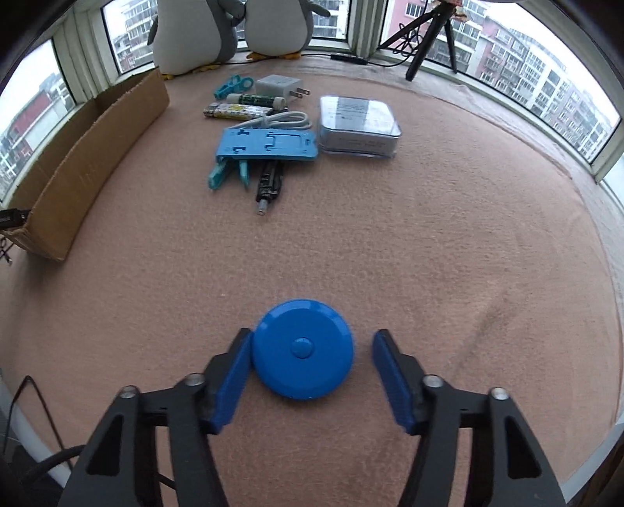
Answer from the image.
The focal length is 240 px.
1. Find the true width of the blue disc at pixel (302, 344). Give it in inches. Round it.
~2in
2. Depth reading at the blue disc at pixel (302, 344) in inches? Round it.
~4in
